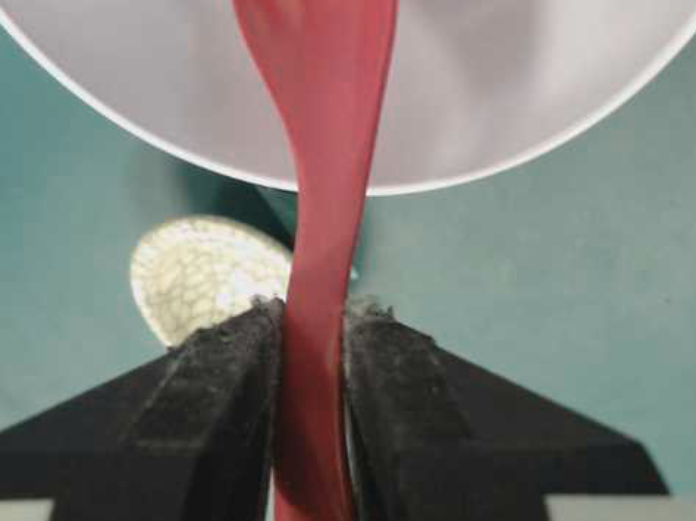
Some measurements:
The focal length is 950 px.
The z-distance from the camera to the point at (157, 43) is 7.9 inches.
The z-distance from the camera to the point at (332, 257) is 6.1 inches.
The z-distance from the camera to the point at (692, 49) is 8.7 inches.
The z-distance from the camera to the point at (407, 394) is 4.1 inches.
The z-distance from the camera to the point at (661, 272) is 10.4 inches.
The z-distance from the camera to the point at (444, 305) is 11.5 inches.
